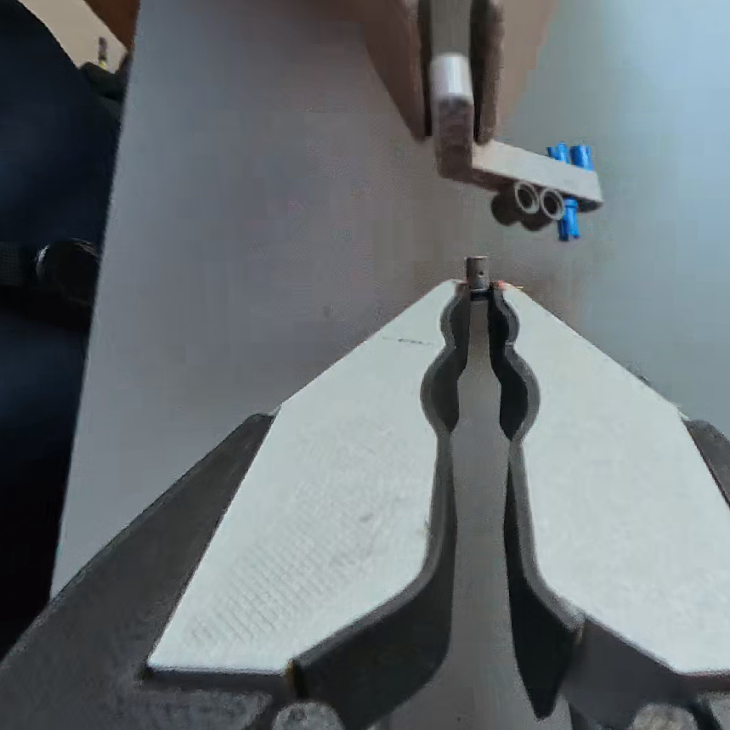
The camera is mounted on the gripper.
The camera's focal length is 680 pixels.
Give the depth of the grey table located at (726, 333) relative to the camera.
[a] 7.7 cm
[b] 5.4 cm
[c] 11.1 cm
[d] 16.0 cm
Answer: [d]
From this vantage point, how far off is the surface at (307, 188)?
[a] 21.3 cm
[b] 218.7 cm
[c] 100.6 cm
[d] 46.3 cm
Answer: [a]
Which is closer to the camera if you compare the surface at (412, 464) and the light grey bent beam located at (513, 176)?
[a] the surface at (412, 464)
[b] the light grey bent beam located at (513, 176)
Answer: [a]
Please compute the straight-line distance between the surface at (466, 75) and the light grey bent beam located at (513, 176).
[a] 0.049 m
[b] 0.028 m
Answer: [b]
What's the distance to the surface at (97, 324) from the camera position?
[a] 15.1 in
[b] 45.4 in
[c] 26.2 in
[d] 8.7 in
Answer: [d]
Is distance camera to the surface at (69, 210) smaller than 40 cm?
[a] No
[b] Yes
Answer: [b]
